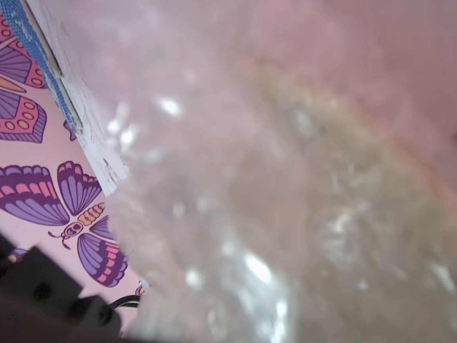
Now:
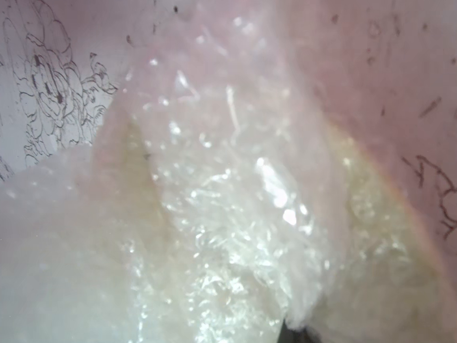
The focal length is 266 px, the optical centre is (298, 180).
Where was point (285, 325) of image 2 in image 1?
moved
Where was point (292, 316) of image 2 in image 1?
moved
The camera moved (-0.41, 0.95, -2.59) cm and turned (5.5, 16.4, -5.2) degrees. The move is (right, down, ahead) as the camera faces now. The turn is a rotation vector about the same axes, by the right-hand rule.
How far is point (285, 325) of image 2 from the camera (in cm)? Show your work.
Same point in image 1: it moved, so can't triangulate
Depth ≈ 8.6 cm
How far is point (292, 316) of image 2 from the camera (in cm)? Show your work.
Same point in image 1: it moved, so can't triangulate
Depth ≈ 9.1 cm
